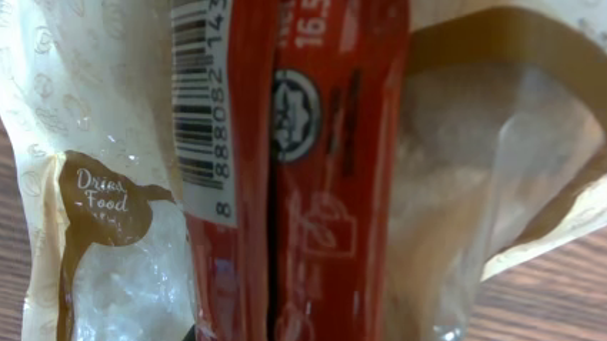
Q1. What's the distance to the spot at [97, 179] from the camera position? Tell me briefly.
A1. The spot at [97, 179] sits about 0.114 m away.

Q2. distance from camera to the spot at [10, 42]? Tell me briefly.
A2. Close to 0.109 m.

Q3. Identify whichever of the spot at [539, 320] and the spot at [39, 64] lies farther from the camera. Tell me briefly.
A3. The spot at [539, 320] sits farther back.

